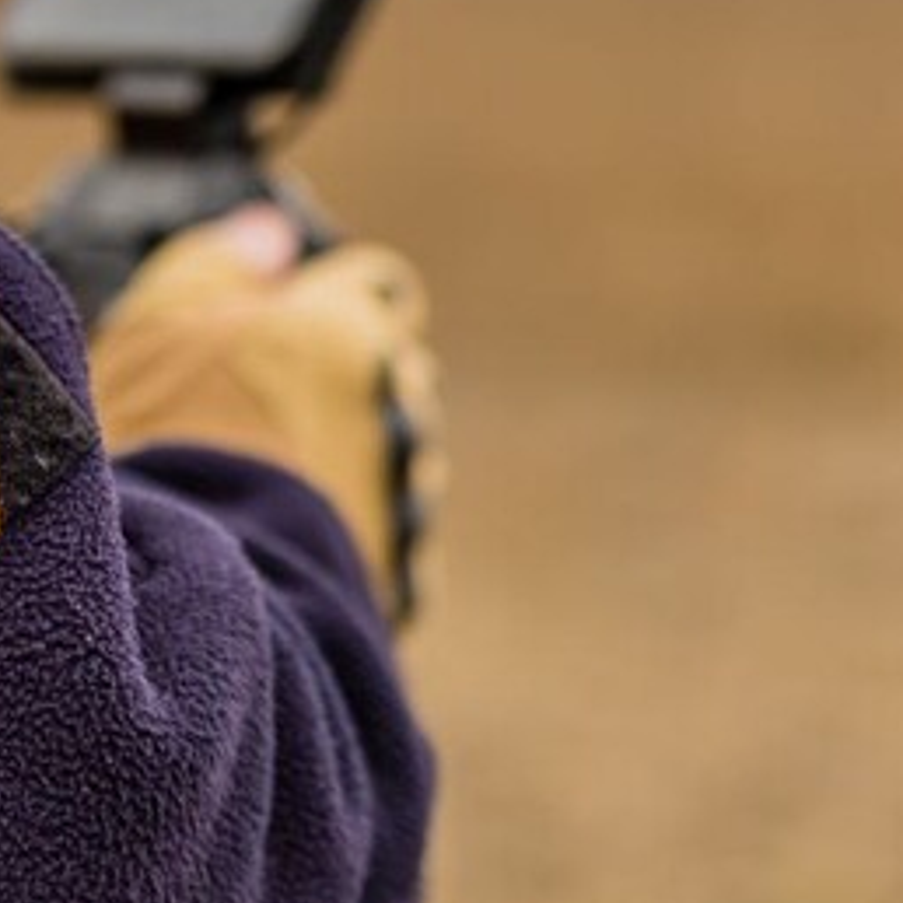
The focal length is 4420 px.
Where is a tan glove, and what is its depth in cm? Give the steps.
Pixel: (285, 372)
Opposite edges: (141, 267), (442, 484)
Size in pixels = sqrt((442 - 141)**2 + (484 - 267)**2) = 371 px
Real size ~ 11.1 cm
Depth = focal length * real size / size in pixels = 4420 * 11.1 / 371 = 132.2 cm
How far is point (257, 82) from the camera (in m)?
1.463
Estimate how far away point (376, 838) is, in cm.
116.5
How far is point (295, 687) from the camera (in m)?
1.120
